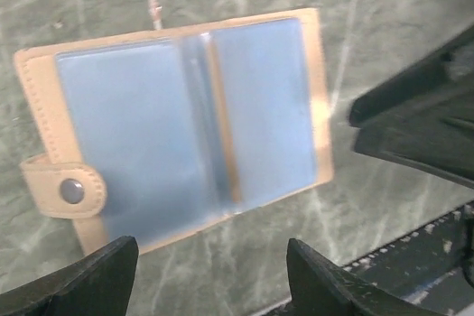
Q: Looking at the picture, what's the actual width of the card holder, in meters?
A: 0.105
